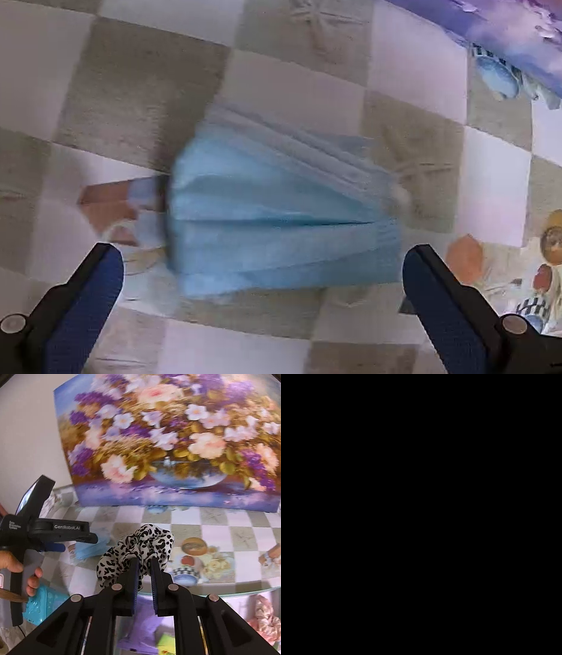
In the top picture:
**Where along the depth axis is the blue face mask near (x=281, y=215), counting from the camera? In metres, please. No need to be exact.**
About 0.13 metres.

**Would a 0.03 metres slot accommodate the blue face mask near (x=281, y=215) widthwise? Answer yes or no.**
no

